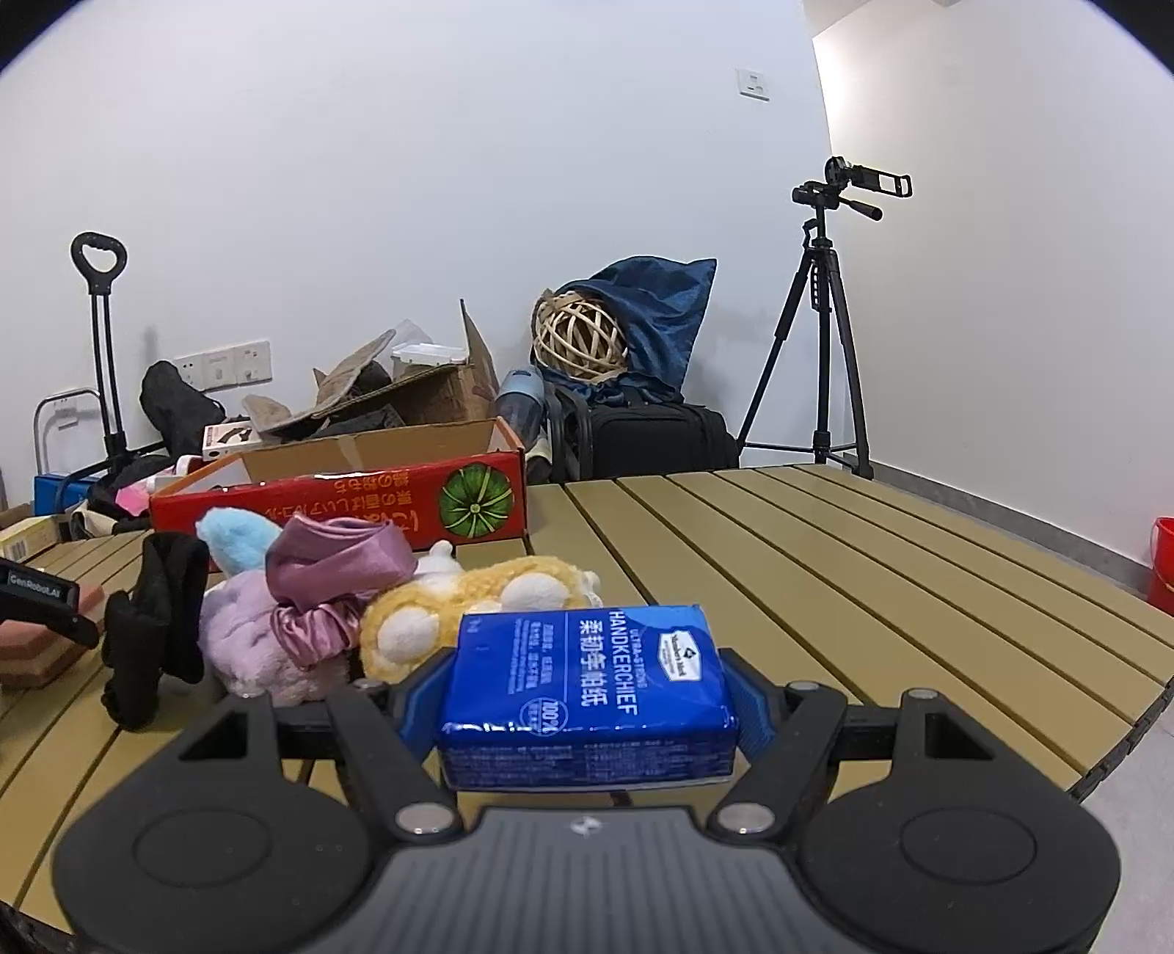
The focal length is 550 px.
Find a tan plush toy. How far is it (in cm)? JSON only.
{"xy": [413, 617], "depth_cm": 19.5}
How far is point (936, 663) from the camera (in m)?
0.227
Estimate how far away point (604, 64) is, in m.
0.937
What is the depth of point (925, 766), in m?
0.060
